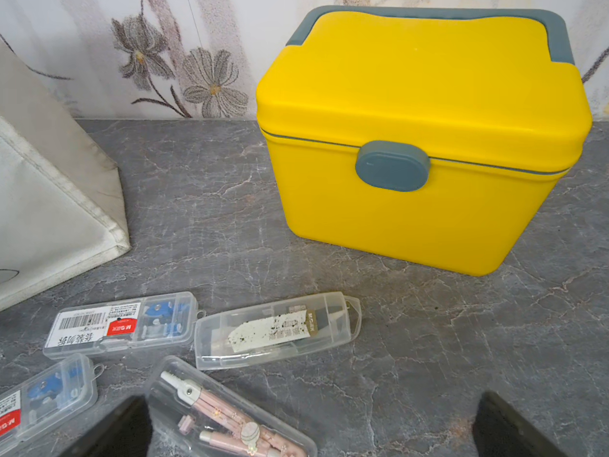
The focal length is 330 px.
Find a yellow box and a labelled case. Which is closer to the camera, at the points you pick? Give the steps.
Yellow box: at (429, 103), depth ≈ 20.4 cm
Labelled case: at (23, 413), depth ≈ 24.8 cm
Depths: 20.4 < 24.8
Closer to the camera: yellow box
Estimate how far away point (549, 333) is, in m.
0.260
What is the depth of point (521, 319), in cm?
26.9
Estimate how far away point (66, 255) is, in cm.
32.1
